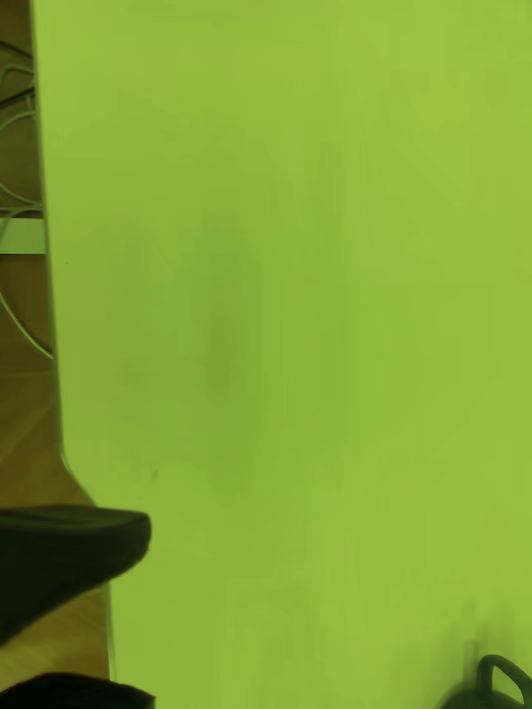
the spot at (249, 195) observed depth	485 mm
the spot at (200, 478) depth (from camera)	470 mm
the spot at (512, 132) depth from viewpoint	601 mm
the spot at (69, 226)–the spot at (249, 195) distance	131 mm
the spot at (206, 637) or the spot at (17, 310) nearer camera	The spot at (206, 637)
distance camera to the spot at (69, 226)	428 mm
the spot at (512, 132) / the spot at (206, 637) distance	487 mm
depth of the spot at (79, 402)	433 mm
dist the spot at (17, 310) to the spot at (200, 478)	856 mm
